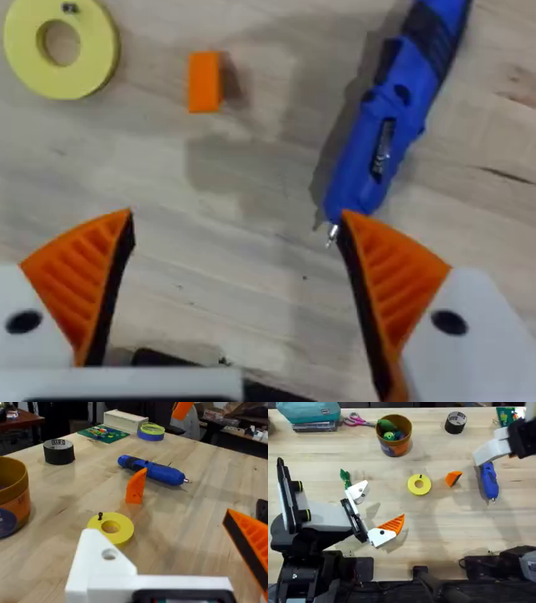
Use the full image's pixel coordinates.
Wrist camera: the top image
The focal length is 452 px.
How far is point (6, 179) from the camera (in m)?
0.414
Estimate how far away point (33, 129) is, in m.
0.398
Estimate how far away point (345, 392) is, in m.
0.475
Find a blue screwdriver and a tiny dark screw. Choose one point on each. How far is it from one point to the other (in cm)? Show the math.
Blue screwdriver: at (394, 100), depth ≈ 34.1 cm
Tiny dark screw: at (68, 9), depth ≈ 34.3 cm
Offset in the image plane ≈ 25.7 cm
Depth offset = 34.3 - 34.1 = 0.2 cm
Straight-line distance = √(offset in the image plane² + depth offset²) = √(25.7² + 0.2²) = 25.7 cm
